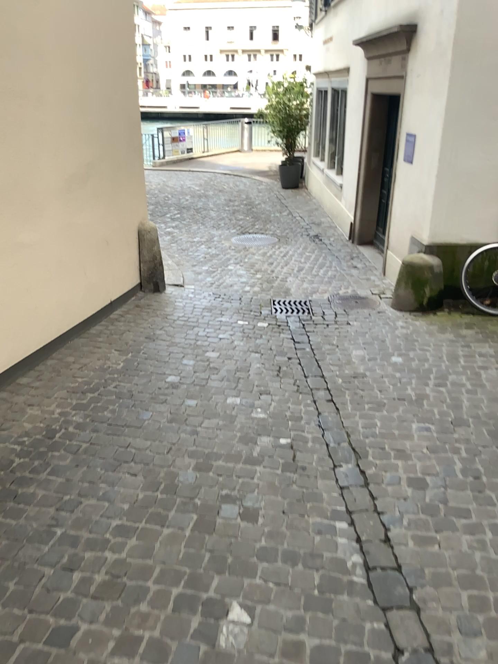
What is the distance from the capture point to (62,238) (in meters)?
3.95

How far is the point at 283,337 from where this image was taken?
4.48 m

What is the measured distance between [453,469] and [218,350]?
1978 mm

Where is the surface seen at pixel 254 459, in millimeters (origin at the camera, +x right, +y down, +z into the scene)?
(32, 683, 2803)

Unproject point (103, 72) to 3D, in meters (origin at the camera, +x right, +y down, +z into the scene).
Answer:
(-1.15, -2.01, 4.39)

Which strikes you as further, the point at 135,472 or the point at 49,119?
the point at 49,119

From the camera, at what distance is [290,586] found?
6.52ft

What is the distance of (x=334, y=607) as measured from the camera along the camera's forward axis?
1895 millimetres

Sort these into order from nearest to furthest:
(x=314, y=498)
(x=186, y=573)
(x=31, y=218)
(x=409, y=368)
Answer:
(x=186, y=573) → (x=314, y=498) → (x=31, y=218) → (x=409, y=368)

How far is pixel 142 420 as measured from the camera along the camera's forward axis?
3.12 metres

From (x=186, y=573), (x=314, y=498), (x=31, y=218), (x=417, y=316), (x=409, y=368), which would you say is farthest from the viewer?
(x=417, y=316)

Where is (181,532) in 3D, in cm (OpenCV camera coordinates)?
(-27, 85, 225)

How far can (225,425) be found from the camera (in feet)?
10.2

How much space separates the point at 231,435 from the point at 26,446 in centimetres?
106

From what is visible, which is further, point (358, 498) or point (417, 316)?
point (417, 316)

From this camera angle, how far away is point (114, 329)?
444 centimetres

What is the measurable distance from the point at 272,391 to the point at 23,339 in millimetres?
1678

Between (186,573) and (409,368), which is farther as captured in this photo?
(409,368)

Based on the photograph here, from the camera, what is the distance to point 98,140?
172 inches

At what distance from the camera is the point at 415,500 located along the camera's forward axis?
8.15ft

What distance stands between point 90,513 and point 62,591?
0.43m

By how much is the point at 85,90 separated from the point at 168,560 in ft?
11.4

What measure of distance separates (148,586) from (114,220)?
346 centimetres
